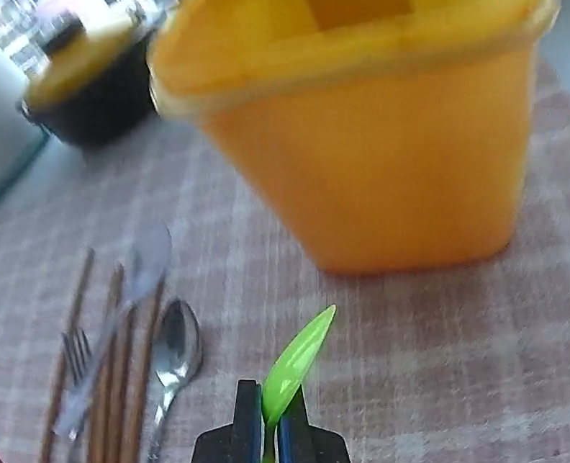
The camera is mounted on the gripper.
For this photo, is the point at (510, 282) or the point at (29, 14) closer to the camera? Answer in JSON.
Answer:
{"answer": "point at (510, 282)"}
How far is the point at (201, 333) from where the picture was taken? Give it in millimeters. Answer in JSON.
Answer:
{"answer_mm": 257}
Need the camera-distance difference: the point at (32, 225) minus the point at (87, 367). Give it in millimeters. Answer in JSON.
Answer:
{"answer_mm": 134}
